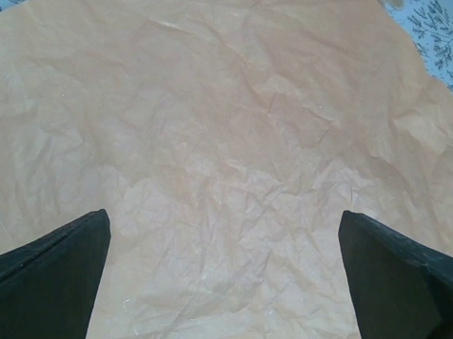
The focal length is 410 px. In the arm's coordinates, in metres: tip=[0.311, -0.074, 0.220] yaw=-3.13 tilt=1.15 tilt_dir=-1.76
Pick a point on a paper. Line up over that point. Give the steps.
Paper: pixel (202, 95)
Spot straight below the gripper: (125, 246)
Offset right in the picture ≈ 0.062 m
Offset up in the picture ≈ 0.139 m
Picture right, in the arm's axes = (cos(yaw), sin(yaw)) = (cos(-3.13), sin(-3.13)) = (-1.000, -0.012)
Picture up, in the arm's axes = (-sin(yaw), cos(yaw)) = (0.012, -1.000)
Move = offset right · picture right + offset up · picture up = 0.062 · (-1.000, -0.012) + 0.139 · (0.012, -1.000) = (-0.060, -0.140) m
Goal = tip + move = (0.311, -0.074) + (-0.060, -0.140) = (0.251, -0.214) m
Length of the move = √((-0.060)² + (-0.140)²) = 0.152 m
Already lined up (within 0.02 m)? 0.152 ≥ 0.02, so no
